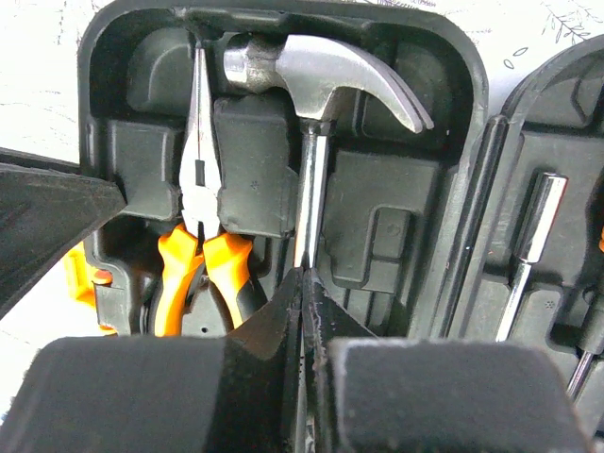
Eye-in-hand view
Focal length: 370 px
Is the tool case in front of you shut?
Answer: No, it's open.
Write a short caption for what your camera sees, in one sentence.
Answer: A gripper reaches over an open black tool case holding a claw hammer and pliers.
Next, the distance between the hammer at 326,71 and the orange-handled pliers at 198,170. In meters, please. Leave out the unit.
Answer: 0.064
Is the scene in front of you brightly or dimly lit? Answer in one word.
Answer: Brightly
